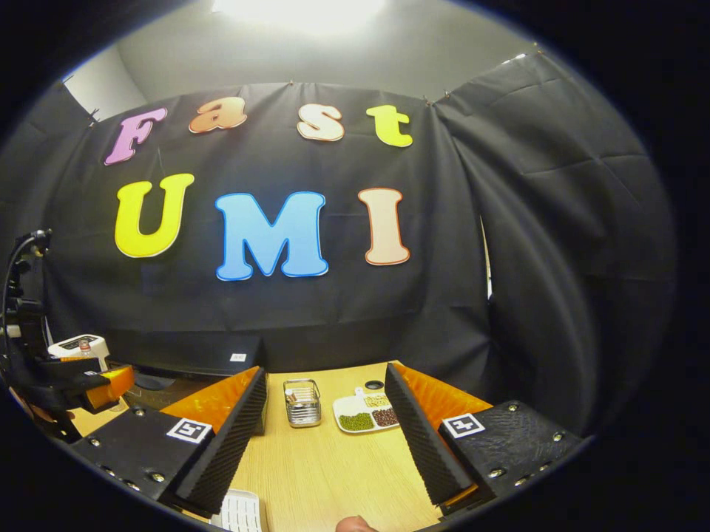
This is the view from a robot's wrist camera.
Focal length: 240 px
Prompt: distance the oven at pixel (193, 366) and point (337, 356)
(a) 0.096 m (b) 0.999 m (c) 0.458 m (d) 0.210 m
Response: c

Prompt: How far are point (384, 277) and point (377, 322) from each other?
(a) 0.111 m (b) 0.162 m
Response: b

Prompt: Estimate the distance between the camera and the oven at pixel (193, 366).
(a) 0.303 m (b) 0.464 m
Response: a

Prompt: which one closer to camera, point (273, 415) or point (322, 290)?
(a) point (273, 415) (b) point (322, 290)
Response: a

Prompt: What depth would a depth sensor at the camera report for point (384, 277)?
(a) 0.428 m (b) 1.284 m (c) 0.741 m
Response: c

